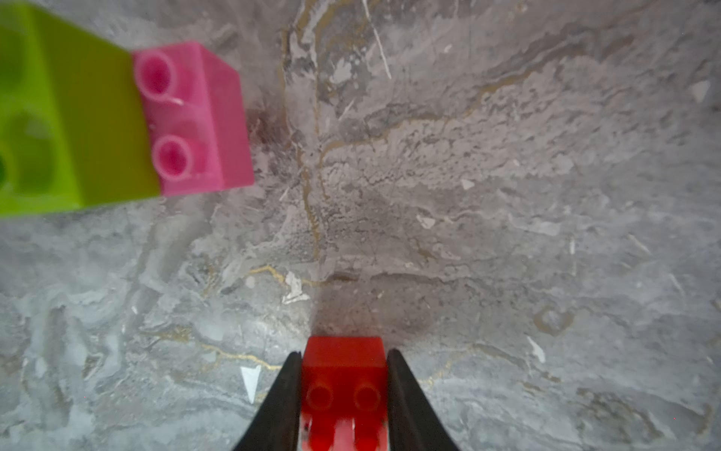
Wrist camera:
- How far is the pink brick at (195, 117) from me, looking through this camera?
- 6.1 cm
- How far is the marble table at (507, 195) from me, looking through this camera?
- 9.5 cm
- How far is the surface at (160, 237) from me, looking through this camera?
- 10.9 cm
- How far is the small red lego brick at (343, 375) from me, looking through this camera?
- 8.2 cm
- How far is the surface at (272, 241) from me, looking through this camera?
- 10.5 cm
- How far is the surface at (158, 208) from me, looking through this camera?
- 10.7 cm
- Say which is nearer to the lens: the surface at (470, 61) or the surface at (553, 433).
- the surface at (470, 61)
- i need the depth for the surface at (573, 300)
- 10.0 cm
